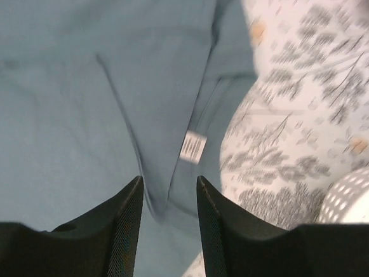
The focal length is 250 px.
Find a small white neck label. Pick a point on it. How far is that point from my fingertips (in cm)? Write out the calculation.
Where the fingertips would meet: pixel (169, 181), depth: about 14.9 cm
Small white neck label: pixel (192, 147), depth: about 26.0 cm
Forward = object depth - fingertip depth = 26.0 - 14.9 = 11.1 cm
Right of the fingertips: about 2.3 cm
Down from the fingertips: about -2.1 cm
Total distance = sqrt(forward^2 + right^2 + down^2) = sqrt(11.1^2 + 2.3^2 + (-2.1)^2) = 11.5 cm
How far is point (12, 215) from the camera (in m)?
0.321
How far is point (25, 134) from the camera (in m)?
0.296
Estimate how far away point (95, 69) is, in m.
0.265
